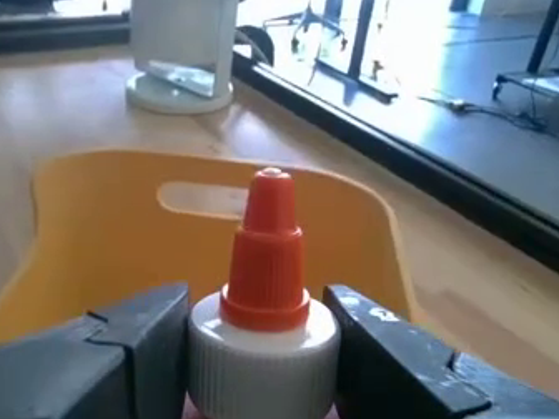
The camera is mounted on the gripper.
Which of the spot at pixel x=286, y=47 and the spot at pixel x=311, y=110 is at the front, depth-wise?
The spot at pixel x=311, y=110
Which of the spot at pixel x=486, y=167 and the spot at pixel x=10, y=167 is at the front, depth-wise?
The spot at pixel x=10, y=167
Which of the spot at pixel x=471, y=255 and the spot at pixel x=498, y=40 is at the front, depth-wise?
The spot at pixel x=471, y=255
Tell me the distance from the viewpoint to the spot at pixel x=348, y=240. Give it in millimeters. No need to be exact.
226 mm
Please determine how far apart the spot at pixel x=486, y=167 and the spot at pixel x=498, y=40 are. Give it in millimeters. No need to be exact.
2296 mm
